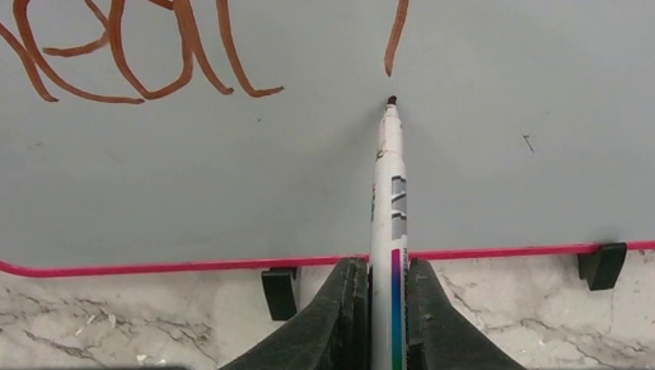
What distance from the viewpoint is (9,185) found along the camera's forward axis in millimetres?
239

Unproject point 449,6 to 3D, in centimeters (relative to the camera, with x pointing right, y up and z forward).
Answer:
(4.1, 5.9, 18.1)

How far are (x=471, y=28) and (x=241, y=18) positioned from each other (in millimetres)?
77

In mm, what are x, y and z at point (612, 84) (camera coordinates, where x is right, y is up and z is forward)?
(108, 39, 197)

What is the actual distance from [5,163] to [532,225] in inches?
8.70

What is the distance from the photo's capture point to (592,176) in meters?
0.23

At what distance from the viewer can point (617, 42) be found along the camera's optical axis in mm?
185

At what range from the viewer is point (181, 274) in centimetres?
28.6

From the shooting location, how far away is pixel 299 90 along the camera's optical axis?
8.11 inches

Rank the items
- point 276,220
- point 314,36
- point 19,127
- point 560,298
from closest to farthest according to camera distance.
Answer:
point 314,36 < point 19,127 < point 276,220 < point 560,298

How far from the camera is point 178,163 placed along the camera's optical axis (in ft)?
0.76

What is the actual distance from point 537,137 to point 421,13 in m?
0.07

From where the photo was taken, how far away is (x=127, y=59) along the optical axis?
0.658 feet

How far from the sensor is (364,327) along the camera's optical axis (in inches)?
4.65

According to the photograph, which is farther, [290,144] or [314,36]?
[290,144]

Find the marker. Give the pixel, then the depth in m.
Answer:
(389,185), 0.162 m

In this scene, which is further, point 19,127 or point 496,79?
point 19,127

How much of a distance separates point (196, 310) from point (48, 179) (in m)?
0.09
